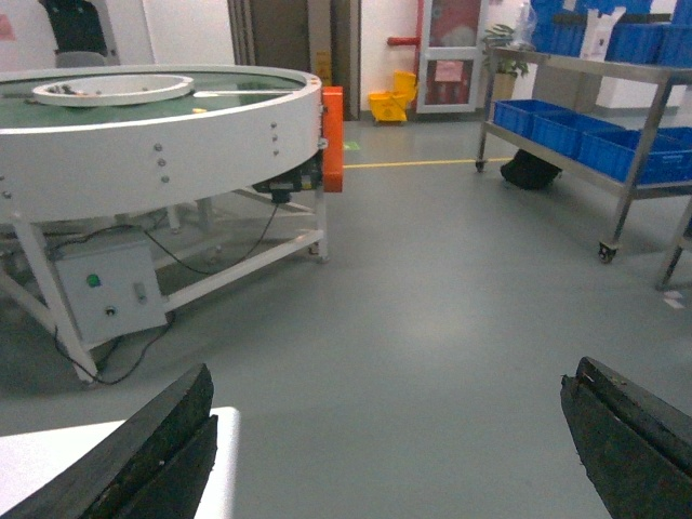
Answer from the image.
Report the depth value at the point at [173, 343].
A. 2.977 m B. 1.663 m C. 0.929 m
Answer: B. 1.663 m
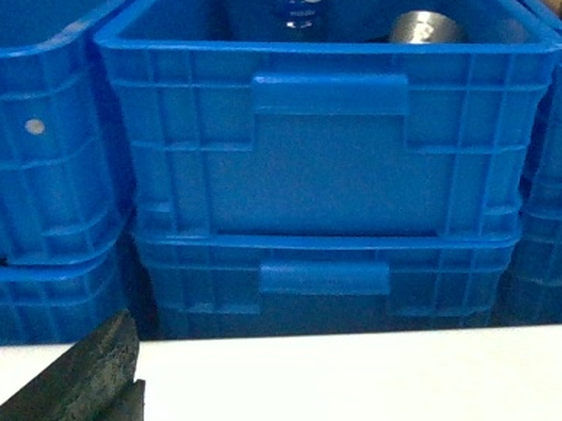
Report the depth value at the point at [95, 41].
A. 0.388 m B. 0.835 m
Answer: A. 0.388 m
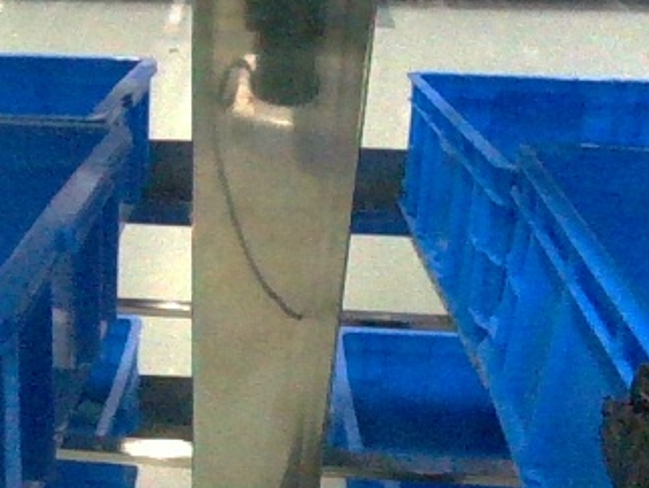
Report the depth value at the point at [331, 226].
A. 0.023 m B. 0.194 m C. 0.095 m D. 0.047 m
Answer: B. 0.194 m
